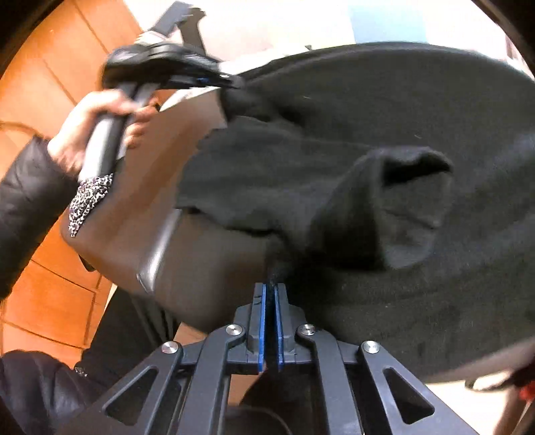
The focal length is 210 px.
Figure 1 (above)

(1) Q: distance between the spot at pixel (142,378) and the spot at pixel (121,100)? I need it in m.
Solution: 0.195 m
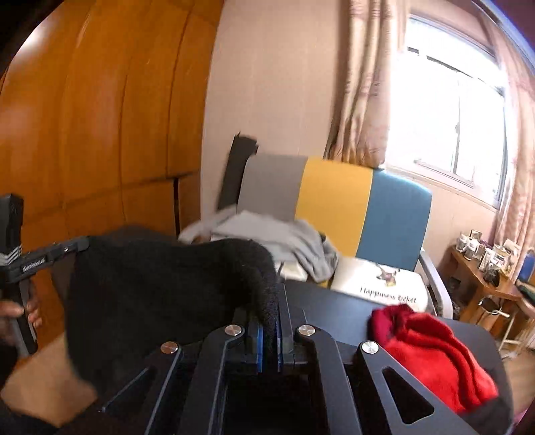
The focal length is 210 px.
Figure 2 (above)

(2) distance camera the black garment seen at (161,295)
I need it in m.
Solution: 0.154 m
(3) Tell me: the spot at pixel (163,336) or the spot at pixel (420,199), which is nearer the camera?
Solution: the spot at pixel (163,336)
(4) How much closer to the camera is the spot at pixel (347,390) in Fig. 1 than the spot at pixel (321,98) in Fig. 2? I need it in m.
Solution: 1.086 m
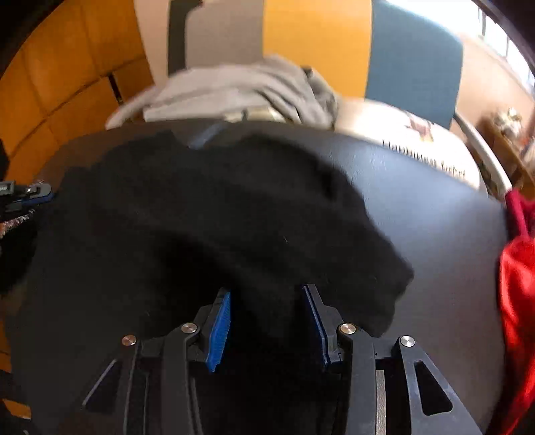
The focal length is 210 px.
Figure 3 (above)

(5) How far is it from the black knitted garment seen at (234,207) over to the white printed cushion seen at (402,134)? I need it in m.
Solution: 0.498 m
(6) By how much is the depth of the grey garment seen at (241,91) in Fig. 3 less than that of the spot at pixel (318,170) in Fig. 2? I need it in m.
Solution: 0.641 m
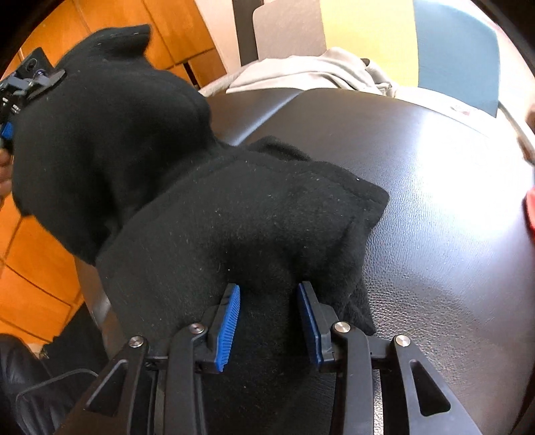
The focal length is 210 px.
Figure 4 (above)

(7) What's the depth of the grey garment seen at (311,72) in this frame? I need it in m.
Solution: 0.517 m
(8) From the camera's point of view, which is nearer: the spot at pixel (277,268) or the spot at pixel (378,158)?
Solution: the spot at pixel (277,268)
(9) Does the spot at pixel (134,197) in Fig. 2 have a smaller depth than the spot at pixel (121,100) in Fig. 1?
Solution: no
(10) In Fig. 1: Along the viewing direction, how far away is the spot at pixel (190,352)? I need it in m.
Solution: 0.062 m
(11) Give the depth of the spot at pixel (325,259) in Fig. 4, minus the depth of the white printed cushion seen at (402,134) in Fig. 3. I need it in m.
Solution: -0.275 m
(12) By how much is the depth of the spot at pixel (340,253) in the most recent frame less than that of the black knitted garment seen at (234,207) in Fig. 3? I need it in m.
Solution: 0.038 m
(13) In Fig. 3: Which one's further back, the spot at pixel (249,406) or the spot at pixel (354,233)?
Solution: the spot at pixel (354,233)
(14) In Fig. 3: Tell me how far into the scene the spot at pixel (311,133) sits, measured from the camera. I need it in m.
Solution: 0.262 m
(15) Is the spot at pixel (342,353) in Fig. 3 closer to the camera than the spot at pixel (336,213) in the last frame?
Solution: yes
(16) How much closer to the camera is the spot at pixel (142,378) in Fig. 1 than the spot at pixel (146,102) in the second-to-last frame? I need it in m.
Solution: 0.520 m
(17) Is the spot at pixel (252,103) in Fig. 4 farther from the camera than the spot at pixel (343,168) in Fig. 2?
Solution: no
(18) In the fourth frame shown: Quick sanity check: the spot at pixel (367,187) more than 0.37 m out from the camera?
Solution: no
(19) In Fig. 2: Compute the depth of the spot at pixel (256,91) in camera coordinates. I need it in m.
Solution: 1.265 m
